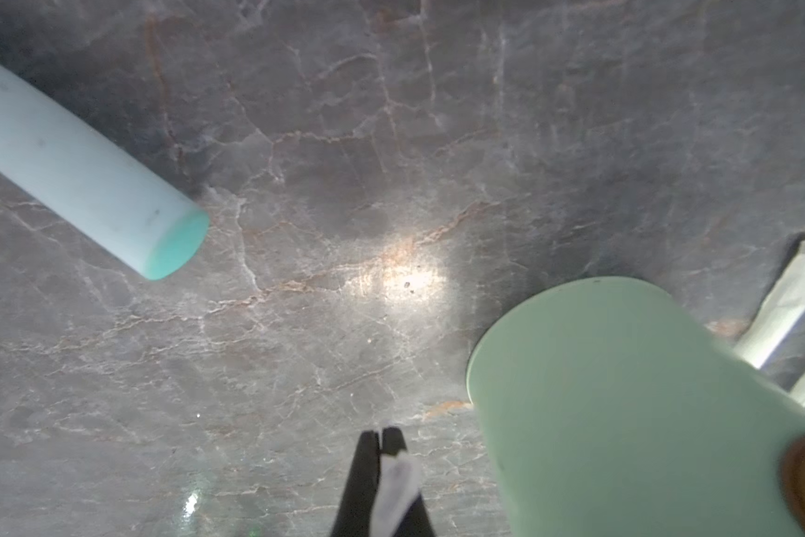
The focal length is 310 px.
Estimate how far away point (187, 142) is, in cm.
10.8
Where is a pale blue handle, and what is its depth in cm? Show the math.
Position in the image: (57, 154)
Opposite edges: (19, 187), (72, 113)
Size in the image = sqrt((72 - 19)^2 + (187 - 113)^2) = 91 px
True size ≈ 2.4 cm
Depth = focal length * true size / size in the image = 310 * 2.4 / 91 = 8.2 cm
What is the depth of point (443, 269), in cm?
13.4
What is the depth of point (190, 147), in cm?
10.9
